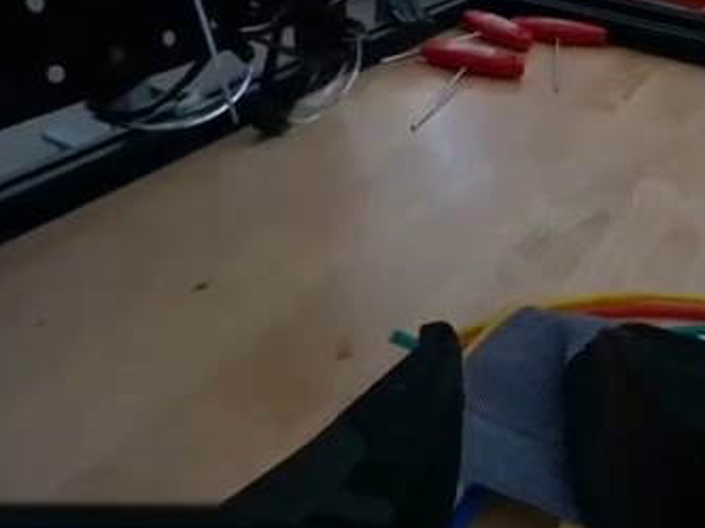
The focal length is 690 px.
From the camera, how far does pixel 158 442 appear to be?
0.765ft

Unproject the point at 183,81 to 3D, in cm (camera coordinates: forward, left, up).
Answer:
(37.7, 8.8, 9.7)

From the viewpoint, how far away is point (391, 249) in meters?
0.31

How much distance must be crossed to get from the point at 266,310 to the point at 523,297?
10.5 cm

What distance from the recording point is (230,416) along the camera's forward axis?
0.24m

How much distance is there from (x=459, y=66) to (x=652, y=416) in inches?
17.40

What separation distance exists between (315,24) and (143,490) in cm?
30.0

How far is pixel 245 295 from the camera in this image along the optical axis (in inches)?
11.40

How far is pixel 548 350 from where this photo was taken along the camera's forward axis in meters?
0.21

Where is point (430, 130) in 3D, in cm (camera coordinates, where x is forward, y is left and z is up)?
(41.1, -4.7, 8.1)

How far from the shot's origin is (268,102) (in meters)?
0.40

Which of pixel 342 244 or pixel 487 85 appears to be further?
pixel 487 85

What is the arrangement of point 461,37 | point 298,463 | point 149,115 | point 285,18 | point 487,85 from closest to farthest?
point 298,463 < point 149,115 < point 285,18 < point 487,85 < point 461,37

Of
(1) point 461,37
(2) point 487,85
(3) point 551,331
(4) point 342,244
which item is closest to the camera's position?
(3) point 551,331

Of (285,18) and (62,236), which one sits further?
(285,18)

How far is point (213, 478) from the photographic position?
0.22 meters

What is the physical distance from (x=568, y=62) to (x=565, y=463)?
1.302ft

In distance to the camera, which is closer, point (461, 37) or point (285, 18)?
point (285, 18)

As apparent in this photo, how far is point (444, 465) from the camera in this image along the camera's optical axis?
0.08 meters

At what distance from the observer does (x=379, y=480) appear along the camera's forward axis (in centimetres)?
6.2

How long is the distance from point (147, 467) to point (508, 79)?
359mm

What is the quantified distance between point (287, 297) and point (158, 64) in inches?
6.27

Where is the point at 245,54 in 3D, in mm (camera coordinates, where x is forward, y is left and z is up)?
(395, 59, 118)
